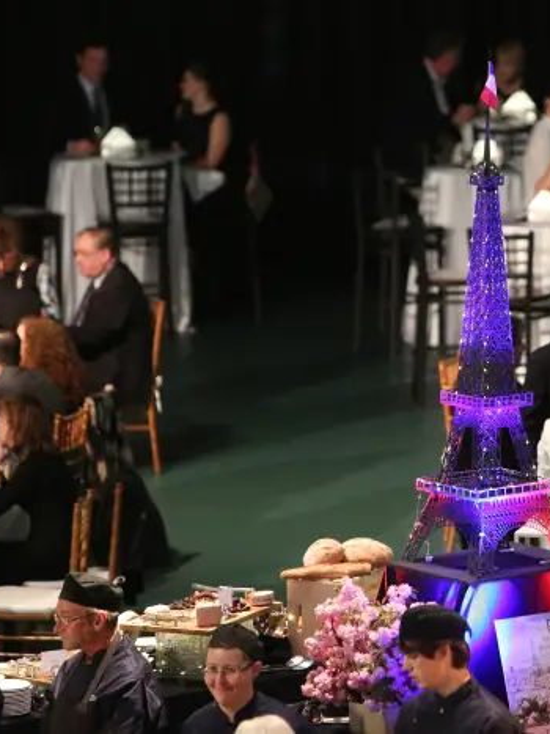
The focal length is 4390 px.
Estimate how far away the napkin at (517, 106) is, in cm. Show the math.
Edges: (498, 110), (536, 110)
Real span: about 25.9 cm
Span in the image = 536 - 498 = 38 px
Distance from the camera = focal length * real span / span in the image = 4390 * 25.9 / 38 = 2992.1 cm
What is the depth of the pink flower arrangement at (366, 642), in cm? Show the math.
Edges: (348, 578), (348, 700)
Real span: about 31.8 cm
Span in the image = 700 - 578 = 122 px
Distance from the camera = focal length * real span / span in the image = 4390 * 31.8 / 122 = 1144.3 cm
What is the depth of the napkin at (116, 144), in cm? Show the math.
Edges: (100, 144), (137, 144)
Real span: about 23.8 cm
Span in the image = 137 - 100 = 37 px
Distance from the camera = focal length * real span / span in the image = 4390 * 23.8 / 37 = 2823.8 cm
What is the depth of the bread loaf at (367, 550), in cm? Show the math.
Edges: (342, 546), (393, 556)
Real span: about 15.3 cm
Span in the image = sqrt((393 - 342)^2 + (556 - 546)^2) = 52 px
Distance from the camera = focal length * real span / span in the image = 4390 * 15.3 / 52 = 1291.7 cm
